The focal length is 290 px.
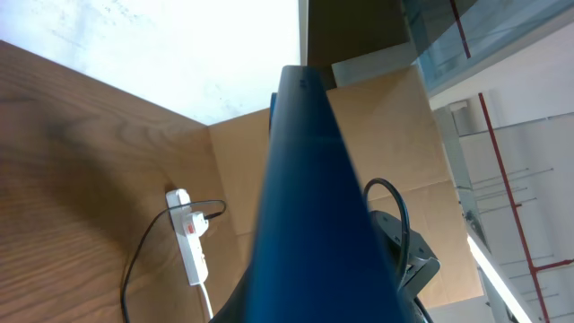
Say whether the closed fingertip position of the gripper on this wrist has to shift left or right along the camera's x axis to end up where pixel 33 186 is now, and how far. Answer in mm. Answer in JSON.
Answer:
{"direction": "left", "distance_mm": 288}

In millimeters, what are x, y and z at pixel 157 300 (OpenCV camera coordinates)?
(-225, 236, 494)

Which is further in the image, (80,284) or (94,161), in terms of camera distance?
(94,161)

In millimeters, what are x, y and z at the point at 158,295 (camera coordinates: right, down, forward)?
(-226, 231, 500)

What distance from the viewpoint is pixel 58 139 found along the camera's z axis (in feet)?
1.238

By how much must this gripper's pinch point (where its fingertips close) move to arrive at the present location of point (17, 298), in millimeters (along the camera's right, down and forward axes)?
(-260, 97, 183)

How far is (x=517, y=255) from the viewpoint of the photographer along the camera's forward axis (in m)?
2.794

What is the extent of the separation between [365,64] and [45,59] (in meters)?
0.998

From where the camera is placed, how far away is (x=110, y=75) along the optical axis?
1.625 ft

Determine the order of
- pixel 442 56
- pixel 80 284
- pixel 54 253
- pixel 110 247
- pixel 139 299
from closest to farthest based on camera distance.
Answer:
pixel 54 253, pixel 80 284, pixel 110 247, pixel 139 299, pixel 442 56

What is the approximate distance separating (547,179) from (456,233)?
264.9cm

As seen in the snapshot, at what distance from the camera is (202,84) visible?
24.71 inches

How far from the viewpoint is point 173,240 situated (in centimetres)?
60.5

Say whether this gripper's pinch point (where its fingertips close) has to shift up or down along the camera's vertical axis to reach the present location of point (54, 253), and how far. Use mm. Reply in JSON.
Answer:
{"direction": "down", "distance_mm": 70}

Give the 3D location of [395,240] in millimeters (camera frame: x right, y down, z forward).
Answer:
(90, 67, 245)

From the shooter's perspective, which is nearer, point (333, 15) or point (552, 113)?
point (333, 15)

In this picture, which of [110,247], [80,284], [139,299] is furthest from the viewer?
[139,299]

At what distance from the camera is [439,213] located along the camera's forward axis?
3.203ft

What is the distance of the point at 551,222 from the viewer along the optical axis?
276.9cm

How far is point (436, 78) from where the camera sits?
3.043 meters

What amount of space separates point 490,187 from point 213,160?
2.902 metres

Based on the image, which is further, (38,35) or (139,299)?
(139,299)

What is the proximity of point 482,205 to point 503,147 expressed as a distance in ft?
1.989

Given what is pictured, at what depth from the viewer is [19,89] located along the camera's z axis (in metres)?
0.341

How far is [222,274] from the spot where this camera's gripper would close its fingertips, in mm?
804

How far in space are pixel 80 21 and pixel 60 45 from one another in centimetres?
6.2

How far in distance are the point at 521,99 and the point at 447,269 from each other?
267.3 centimetres
